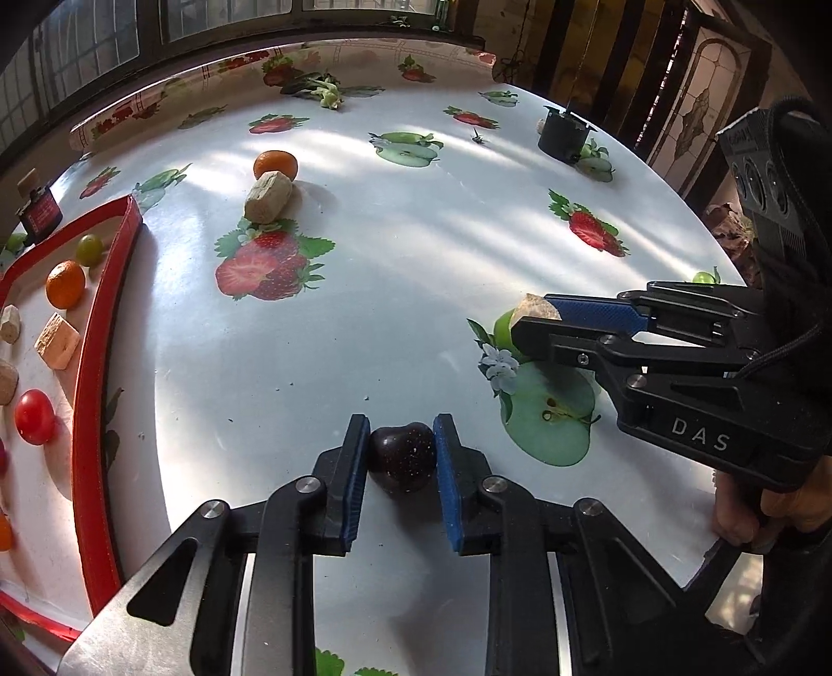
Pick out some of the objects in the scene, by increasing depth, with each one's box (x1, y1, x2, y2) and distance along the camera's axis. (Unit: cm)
orange fruit: [253, 150, 298, 181], 20.1 cm
black cylindrical container: [538, 107, 590, 165], 29.6 cm

